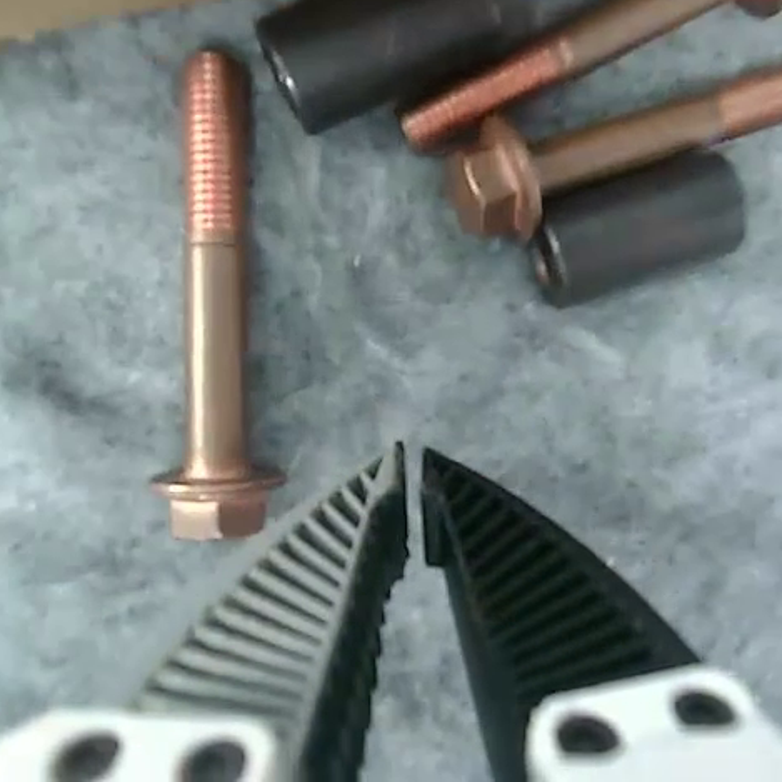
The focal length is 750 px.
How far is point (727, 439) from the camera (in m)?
0.13
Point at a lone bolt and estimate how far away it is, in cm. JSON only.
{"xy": [210, 289], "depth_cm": 11.5}
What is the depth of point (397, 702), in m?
0.13
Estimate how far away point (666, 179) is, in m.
0.12
